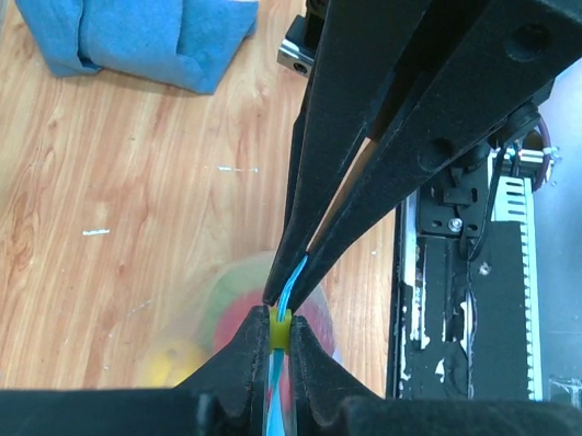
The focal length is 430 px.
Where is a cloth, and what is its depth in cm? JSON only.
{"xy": [179, 43], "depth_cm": 43.4}
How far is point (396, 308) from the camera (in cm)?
40.8
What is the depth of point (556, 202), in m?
0.435
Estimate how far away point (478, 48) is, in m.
0.086
